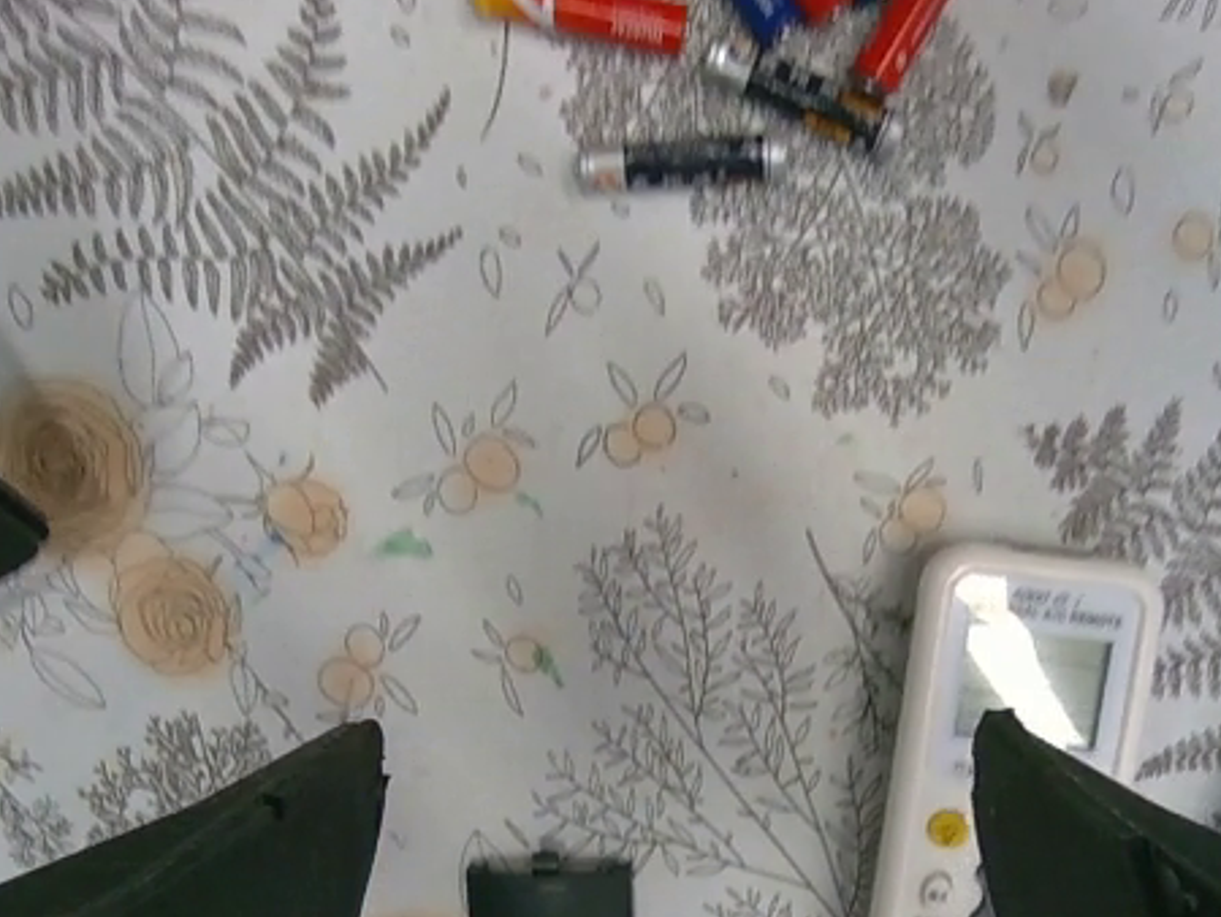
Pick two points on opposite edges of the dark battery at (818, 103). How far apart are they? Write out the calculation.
True span ≈ 4.1 cm
Edge pixels: (708, 52), (895, 139)
Span in the image = √((895 − 708)² + (139 − 52)²) = 206 px
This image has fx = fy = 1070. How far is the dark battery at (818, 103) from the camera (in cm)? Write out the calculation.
Distance from the camera = focal length × true span ÷ span in the image = 1070 × 4.1 ÷ 206 = 21.3 cm
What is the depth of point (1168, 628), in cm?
23.4
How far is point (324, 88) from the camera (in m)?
0.224
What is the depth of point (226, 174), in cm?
22.7
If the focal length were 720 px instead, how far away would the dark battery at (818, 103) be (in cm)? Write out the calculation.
Distance from the camera = focal length × true span ÷ span in the image = 720 × 4.1 ÷ 206 = 14.3 cm
